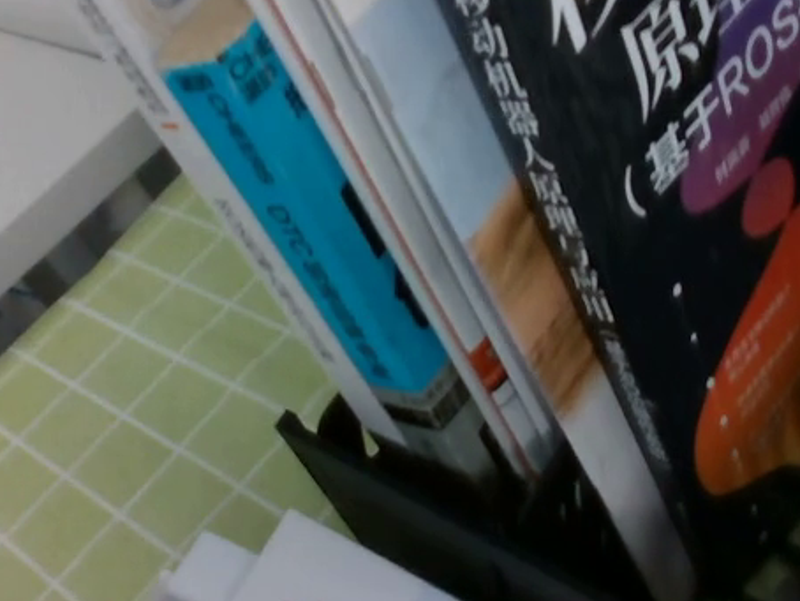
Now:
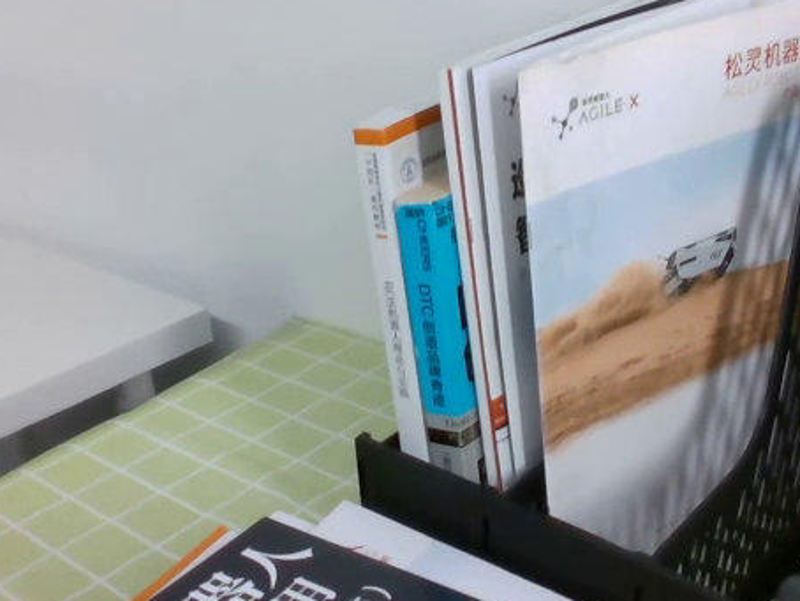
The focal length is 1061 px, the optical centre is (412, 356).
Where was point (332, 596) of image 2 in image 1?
out of view
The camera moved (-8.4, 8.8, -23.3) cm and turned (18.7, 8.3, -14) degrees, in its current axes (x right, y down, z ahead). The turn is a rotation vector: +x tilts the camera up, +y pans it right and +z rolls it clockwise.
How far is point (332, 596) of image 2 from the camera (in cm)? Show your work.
In image 1: out of view, so can't triangulate
Depth by eye: about 44.4 cm
